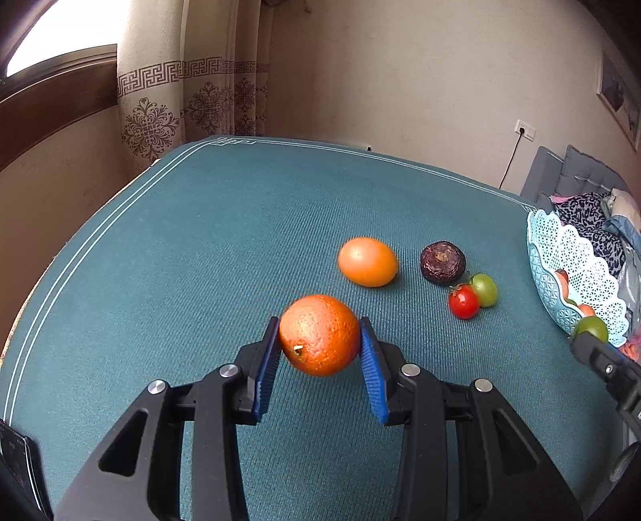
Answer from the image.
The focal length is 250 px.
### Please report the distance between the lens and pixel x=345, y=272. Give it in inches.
Estimated at 7.1 inches.

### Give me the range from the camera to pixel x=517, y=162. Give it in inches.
It's roughly 43.6 inches from the lens.

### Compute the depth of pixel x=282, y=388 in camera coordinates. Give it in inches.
I'd say 5.0 inches.

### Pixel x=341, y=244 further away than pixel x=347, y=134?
no

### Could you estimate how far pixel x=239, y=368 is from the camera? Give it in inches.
3.0 inches.

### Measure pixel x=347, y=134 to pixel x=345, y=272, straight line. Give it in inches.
The distance is about 49.3 inches.

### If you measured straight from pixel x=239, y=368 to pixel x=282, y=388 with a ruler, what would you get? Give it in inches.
They're about 2.5 inches apart.

